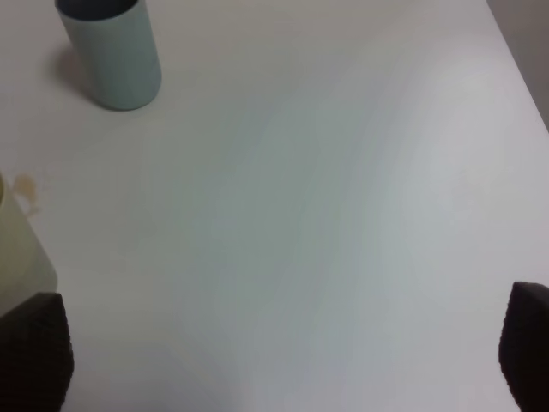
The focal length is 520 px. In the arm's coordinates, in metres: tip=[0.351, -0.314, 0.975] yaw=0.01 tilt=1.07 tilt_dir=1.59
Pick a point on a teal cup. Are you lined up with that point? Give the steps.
Teal cup: pixel (112, 52)
Where the gripper would land, going straight down: below the image
Error right in the image ≈ -0.131 m
Error up in the image ≈ 0.298 m
Image right, in the arm's axes = (cos(yaw), sin(yaw)) = (cos(0.01), sin(0.01)) = (1.000, 0.010)
Image up, in the arm's axes = (-sin(yaw), cos(yaw)) = (-0.010, 1.000)
Move = error right × image right + error up × image up = -0.131 × (1.000, 0.010) + 0.298 × (-0.010, 1.000) = (-0.134, 0.297) m
Target = tip + move = (0.351, -0.314) + (-0.134, 0.297) = (0.217, -0.017) m
Distance to move = √((-0.134)² + 0.297²) = 0.326 m
Lined up (within 0.02 m)? 0.326 ≥ 0.02, so no
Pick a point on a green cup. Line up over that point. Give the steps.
Green cup: pixel (16, 249)
Where the gripper would land, going straight down: below the image
Error right in the image ≈ -0.154 m
Error up in the image ≈ 0.119 m
Image right, in the arm's axes = (cos(yaw), sin(yaw)) = (cos(0.01), sin(0.01)) = (1.000, 0.010)
Image up, in the arm's axes = (-sin(yaw), cos(yaw)) = (-0.010, 1.000)
Move = error right × image right + error up × image up = -0.154 × (1.000, 0.010) + 0.119 × (-0.010, 1.000) = (-0.155, 0.117) m
Target = tip + move = (0.351, -0.314) + (-0.155, 0.117) = (0.196, -0.197) m
Distance to move = √((-0.155)² + 0.117²) = 0.194 m
Lined up already (within 0.02 m)? 0.194 ≥ 0.02, so no
